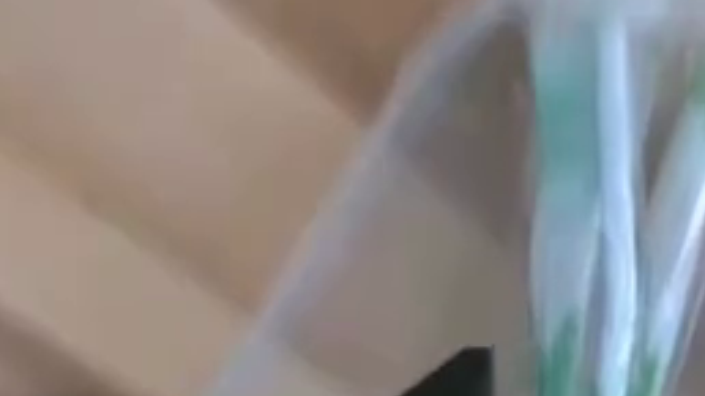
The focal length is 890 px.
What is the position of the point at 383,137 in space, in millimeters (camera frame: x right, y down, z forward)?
(7, -12, 186)

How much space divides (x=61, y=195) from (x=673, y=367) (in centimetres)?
13.6

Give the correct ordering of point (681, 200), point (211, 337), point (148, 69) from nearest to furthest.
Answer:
1. point (681, 200)
2. point (148, 69)
3. point (211, 337)

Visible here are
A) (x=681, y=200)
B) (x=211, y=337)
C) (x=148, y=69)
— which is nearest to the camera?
(x=681, y=200)

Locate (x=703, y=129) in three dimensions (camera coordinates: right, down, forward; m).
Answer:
(0.068, -0.014, 0.163)

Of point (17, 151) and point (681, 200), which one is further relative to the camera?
point (17, 151)

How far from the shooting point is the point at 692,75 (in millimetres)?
161

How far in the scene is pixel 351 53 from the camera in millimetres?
179

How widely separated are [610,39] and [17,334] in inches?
5.76

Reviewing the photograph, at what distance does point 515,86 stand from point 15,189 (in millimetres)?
107

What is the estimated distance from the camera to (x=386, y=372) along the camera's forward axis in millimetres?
207

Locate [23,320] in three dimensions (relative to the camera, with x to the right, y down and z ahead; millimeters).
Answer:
(-71, 28, 216)

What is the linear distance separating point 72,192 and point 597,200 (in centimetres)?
11.0

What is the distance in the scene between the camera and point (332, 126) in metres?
0.19

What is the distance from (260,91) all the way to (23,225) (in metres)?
0.06

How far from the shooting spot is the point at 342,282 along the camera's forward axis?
0.20 m

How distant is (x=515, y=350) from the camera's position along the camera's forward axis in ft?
0.65

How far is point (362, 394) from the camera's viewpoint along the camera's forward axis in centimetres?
21.0

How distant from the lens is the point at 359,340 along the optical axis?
0.21 meters

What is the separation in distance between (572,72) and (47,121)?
10.7cm

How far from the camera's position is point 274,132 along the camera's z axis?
0.19 meters

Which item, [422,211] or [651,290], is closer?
[651,290]

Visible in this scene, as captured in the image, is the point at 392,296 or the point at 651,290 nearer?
the point at 651,290
